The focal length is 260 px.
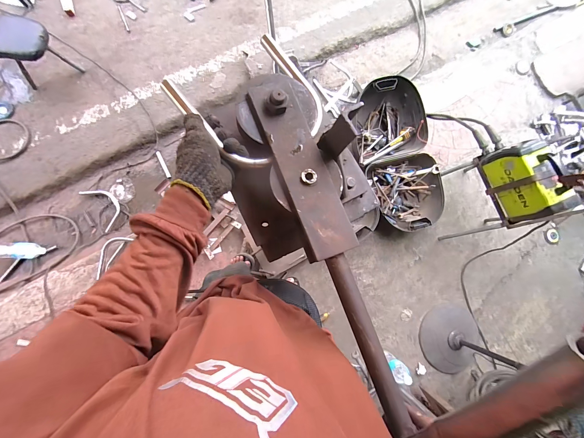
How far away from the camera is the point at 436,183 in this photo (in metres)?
1.338

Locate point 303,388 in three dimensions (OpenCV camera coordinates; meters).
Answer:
(0.009, 0.137, 0.206)

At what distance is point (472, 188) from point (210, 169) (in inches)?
65.48

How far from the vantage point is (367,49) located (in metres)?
1.723

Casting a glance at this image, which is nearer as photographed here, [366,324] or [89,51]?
[366,324]

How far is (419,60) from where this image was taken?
1.751 meters

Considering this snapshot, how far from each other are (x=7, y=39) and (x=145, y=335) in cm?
171.5

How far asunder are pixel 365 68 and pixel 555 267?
1696 mm

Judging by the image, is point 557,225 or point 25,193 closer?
point 25,193

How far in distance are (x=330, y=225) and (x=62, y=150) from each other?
171.1 cm

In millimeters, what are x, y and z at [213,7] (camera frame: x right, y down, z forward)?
(-479, -1288, 1552)

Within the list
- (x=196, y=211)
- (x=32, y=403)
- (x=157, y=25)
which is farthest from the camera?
(x=157, y=25)

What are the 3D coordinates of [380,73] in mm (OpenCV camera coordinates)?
(605, -993, 1742)

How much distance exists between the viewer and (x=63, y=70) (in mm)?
1405

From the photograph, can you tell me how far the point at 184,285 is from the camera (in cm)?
35.7

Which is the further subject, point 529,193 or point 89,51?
point 89,51

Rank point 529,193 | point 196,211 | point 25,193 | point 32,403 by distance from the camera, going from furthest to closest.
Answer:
point 25,193 → point 529,193 → point 196,211 → point 32,403

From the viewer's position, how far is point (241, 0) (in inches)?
61.61

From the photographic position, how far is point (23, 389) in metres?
0.143

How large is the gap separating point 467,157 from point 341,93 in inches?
33.23

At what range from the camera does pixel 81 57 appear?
1.422 meters

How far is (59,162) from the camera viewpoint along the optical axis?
138.8 cm

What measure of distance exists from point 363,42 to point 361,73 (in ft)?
0.720
